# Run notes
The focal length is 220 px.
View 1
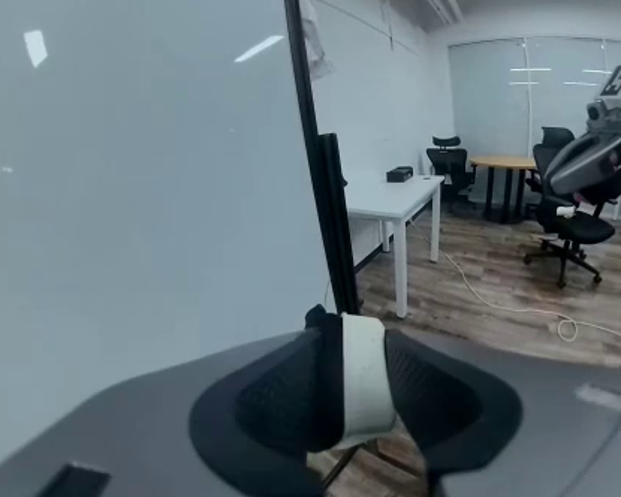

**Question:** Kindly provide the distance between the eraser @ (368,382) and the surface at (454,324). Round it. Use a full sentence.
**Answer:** The eraser @ (368,382) and the surface at (454,324) are 1.5 m apart.

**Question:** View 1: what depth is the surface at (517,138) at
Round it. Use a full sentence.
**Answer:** The camera sees the surface at (517,138) at a depth of 2.1 m.

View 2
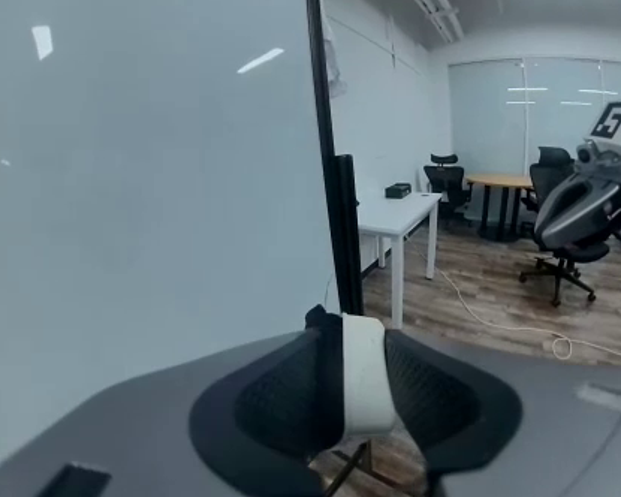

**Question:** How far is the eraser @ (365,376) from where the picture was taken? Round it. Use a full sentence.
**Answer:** Along the camera's viewing axis, the eraser @ (365,376) is 0.1 m out.

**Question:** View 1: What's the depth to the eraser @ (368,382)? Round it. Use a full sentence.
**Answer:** From where the picture was taken, the eraser @ (368,382) is about 0.1 m away.

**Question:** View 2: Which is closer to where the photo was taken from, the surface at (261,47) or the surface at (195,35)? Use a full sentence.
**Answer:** Comparing the surface at (261,47) with the surface at (195,35), the nearer to the camera is the surface at (195,35).

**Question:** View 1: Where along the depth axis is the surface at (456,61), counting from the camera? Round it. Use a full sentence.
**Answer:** In camera coordinates, the surface at (456,61) has a depth of 2.2 m.

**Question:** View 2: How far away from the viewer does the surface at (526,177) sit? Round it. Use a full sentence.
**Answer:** The z-distance from the camera to the surface at (526,177) is 2.0 m.

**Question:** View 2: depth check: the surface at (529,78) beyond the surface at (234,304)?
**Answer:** Yep.

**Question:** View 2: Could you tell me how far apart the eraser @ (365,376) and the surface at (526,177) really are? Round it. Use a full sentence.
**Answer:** The 3D distance between the eraser @ (365,376) and the surface at (526,177) comes to 3.5 m.

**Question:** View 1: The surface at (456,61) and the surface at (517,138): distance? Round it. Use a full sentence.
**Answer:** The 3D distance between the surface at (456,61) and the surface at (517,138) comes to 1.4 m.

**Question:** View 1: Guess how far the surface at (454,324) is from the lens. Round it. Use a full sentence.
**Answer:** The surface at (454,324) sits 1.3 m from the camera.

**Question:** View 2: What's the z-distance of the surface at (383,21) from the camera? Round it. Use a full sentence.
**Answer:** In camera coordinates, the surface at (383,21) has a depth of 1.6 m.

